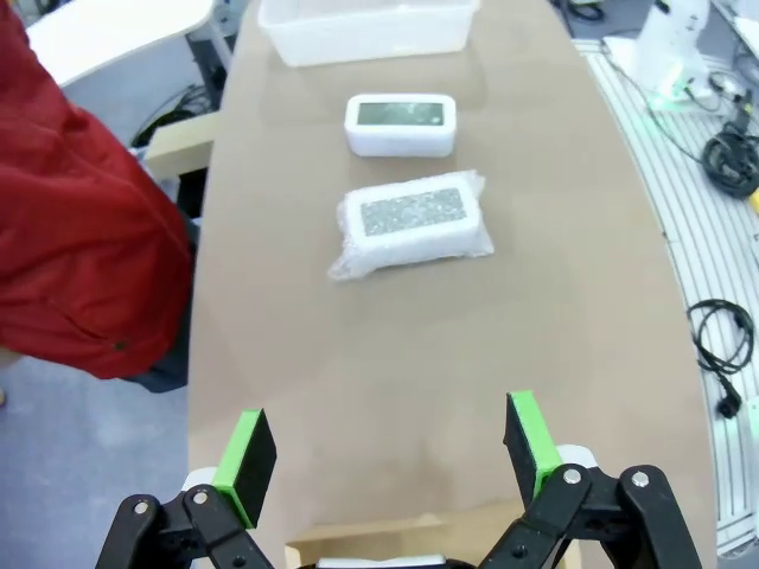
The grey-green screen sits 50.9 centimeters from the camera.
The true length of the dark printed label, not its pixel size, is 10.8 centimeters.
